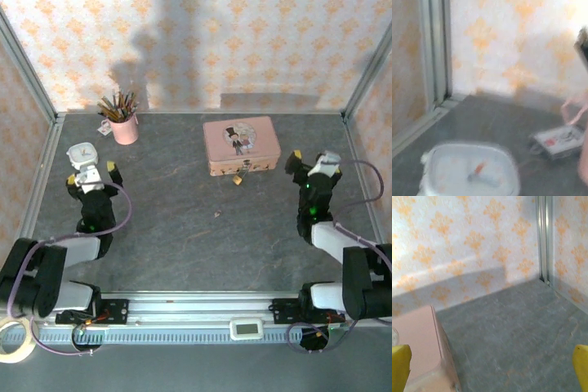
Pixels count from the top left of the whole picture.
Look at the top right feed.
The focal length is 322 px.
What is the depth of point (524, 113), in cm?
50.9
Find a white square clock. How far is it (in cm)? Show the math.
Pixel: (470, 186)
Opposite edges: (420, 184), (519, 191)
Size in pixels = √((519 − 420)² + (191 − 184)²) = 99 px
Physical size ≈ 9.1 cm
Distance from the camera = focal length × physical size ÷ size in pixels = 322 × 9.1 ÷ 99 = 29.6 cm
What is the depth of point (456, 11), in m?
0.535
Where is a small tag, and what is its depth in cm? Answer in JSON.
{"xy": [557, 141], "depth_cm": 42.3}
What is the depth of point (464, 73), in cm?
58.0
